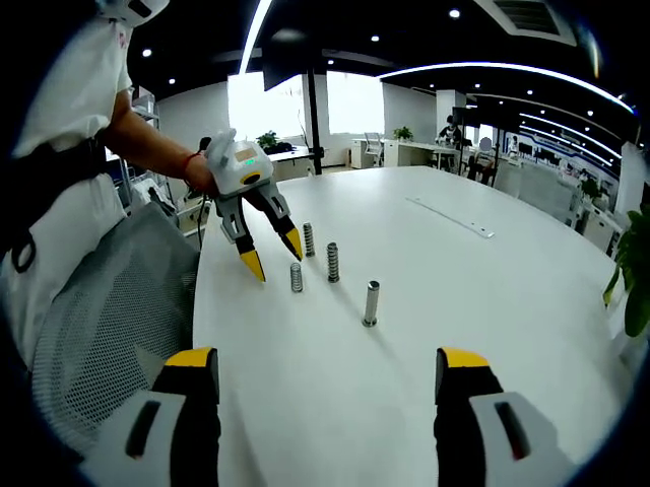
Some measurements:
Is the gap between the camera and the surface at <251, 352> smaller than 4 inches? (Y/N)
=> N
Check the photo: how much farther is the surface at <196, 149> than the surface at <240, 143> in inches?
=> Approximately 127.2 inches.
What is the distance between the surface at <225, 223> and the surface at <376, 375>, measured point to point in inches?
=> Around 10.1 inches, point to point.
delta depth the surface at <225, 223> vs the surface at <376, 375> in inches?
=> Approximately 3.4 inches.
